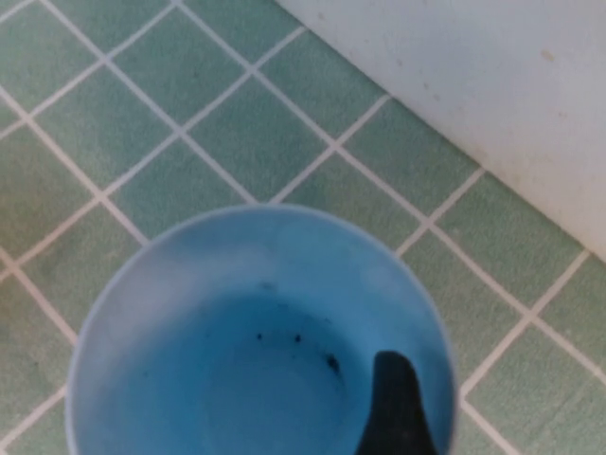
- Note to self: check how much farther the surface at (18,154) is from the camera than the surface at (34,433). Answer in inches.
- 1.4 inches.
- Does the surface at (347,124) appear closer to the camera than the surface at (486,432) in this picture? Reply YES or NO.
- NO.
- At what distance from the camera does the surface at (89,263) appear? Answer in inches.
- 8.6 inches.
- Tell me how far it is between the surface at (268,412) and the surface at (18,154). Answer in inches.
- 5.6 inches.
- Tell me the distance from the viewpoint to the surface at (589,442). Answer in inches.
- 7.7 inches.
